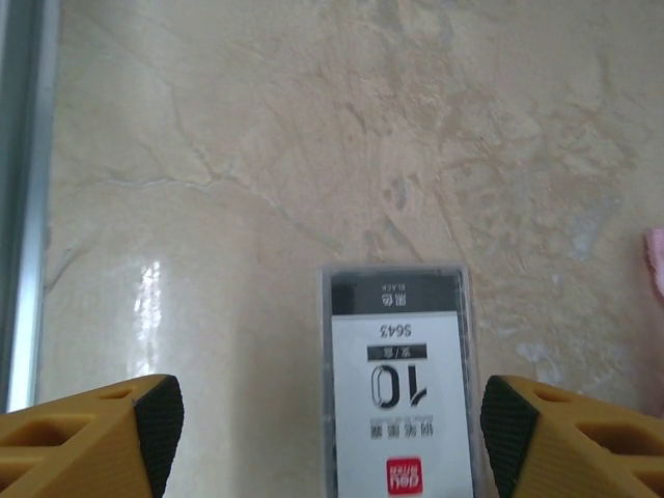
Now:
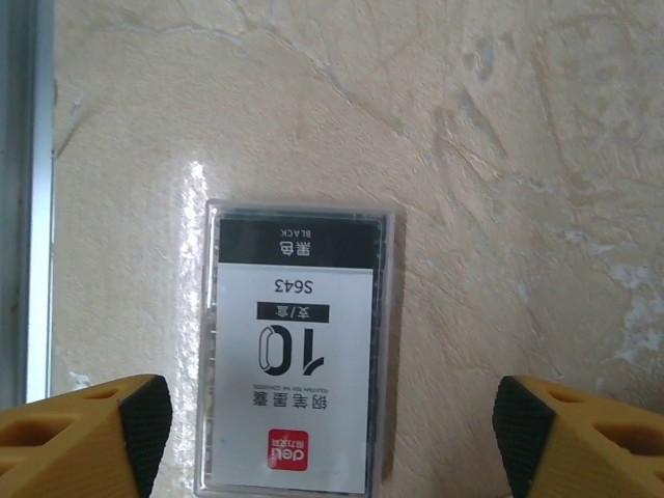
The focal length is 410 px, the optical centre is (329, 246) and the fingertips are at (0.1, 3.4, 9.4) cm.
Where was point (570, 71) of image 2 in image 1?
[462, 198]
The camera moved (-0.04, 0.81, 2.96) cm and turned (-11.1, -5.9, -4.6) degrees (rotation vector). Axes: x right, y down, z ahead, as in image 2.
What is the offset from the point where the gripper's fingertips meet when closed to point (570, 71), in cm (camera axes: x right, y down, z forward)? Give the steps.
Same point in image 1: (462, 198)
Lens distortion: small
Corrected for the turn = (462, 198) rotated by (11.1, 5.9, 4.6) degrees = (524, 125)
Shift in y = 125 - 71 = 54 px
Pixels from centre = 125 - 246 = -121 px
Depth = (focal length × move down - pixels from centre × move ahead) / shift = (410 × 0.81 - (-121) × 2.96) / 54 = (332.1 - (-358.16)) / 54 = 690.26 / 54 = 12.8 cm
Right of the camera = (x - centre x) × depth / focal length = (570 - 329) × 12.8 / 410 = 7.5 cm
Down from the camera = (y - centre y) × depth / focal length = (71 - 246) × 12.8 / 410 = -5.5 cm
Offset = (right, down, depth) - fingertips = (7.5, -5.5, 12.8) - (0.1, 3.4, 9.4) = (7.4, -8.9, 3.4) cm
Between the fingers? no
